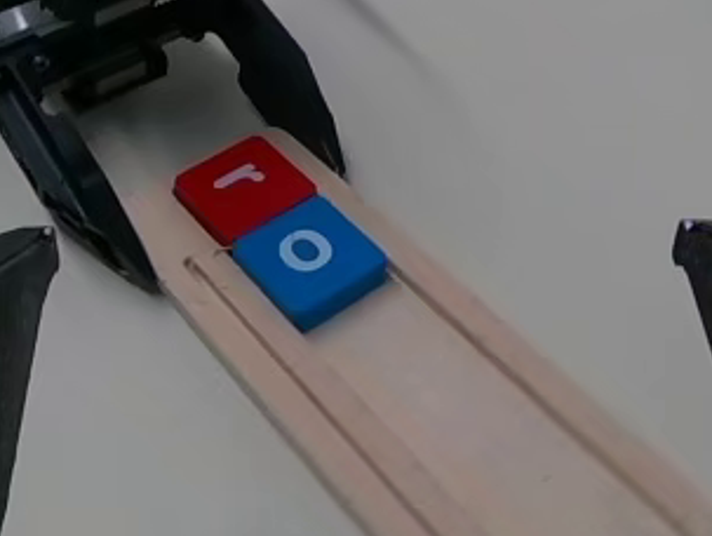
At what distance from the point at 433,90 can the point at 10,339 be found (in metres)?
0.247

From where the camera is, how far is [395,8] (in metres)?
0.346

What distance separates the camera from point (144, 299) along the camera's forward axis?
0.842 feet

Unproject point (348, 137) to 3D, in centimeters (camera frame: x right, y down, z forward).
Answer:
(-0.2, -4.3, 30.6)

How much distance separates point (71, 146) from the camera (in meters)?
0.258

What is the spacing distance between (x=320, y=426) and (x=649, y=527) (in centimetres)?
7.7

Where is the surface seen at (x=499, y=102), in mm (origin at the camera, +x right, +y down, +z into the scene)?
(48, -56, 312)

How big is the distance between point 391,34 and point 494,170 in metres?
0.077

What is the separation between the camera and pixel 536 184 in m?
0.287

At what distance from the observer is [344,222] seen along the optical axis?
0.262 metres

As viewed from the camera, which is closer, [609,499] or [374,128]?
[609,499]

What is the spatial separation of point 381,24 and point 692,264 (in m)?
0.253

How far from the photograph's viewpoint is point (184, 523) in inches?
8.51

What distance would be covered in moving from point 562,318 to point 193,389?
0.100m

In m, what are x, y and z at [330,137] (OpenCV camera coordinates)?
(-0.008, -0.040, 0.281)

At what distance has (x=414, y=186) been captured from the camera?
28.8 centimetres

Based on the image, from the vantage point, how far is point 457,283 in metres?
0.255

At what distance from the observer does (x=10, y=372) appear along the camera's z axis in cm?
8.7

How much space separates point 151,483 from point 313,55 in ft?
0.561
